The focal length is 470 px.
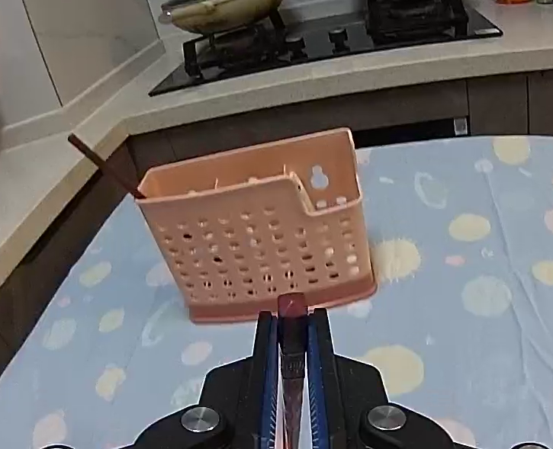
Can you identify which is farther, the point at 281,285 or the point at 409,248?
the point at 409,248

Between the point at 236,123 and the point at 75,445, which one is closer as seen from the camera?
the point at 75,445

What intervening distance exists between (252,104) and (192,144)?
6.32 inches

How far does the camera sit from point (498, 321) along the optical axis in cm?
36.1

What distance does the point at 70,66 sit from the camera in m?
0.958

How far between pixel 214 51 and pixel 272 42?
14.4cm

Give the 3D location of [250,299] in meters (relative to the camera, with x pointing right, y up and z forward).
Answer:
(-0.024, -0.069, 0.429)

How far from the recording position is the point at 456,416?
11.95 inches

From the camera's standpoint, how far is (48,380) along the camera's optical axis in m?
0.430

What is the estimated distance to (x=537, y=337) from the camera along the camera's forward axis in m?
0.335

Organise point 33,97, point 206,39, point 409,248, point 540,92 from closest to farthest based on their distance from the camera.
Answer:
1. point 409,248
2. point 540,92
3. point 33,97
4. point 206,39

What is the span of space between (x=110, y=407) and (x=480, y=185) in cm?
46.4

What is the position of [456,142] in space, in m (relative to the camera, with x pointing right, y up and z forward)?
(0.231, 0.105, 0.571)

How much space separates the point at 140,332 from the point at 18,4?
76.8 centimetres

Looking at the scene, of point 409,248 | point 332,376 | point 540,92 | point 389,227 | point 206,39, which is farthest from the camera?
point 206,39

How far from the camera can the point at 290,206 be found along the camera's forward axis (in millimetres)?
371

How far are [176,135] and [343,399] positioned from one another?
89.4 cm

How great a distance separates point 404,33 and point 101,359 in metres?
0.835

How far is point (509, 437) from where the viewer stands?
0.905 ft

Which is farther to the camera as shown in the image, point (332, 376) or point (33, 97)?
point (33, 97)

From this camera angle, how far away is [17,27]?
32.68 inches

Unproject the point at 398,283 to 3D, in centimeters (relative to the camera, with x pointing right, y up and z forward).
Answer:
(11.4, -5.6, 43.2)

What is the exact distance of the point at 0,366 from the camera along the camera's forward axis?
56.0 cm
